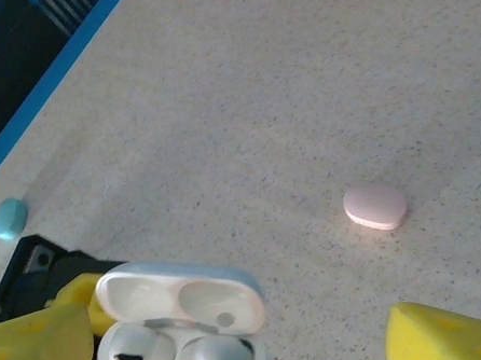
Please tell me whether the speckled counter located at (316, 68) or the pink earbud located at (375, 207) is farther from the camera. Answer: The speckled counter
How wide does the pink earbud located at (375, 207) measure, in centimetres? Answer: Approximately 5.8cm
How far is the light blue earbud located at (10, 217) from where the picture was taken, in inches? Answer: Approximately 23.5in
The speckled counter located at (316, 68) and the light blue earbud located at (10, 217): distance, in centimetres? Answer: Approximately 47.0cm
